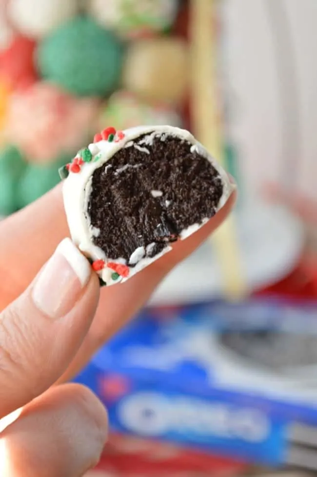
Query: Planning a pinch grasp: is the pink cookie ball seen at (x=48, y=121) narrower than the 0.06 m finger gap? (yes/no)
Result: yes
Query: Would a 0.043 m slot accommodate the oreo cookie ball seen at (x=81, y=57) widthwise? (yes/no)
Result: yes
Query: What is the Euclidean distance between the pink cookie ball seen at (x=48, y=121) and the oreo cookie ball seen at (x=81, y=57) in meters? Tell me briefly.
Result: approx 0.024 m
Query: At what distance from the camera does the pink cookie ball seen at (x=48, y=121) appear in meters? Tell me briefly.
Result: Estimated at 0.310 m.
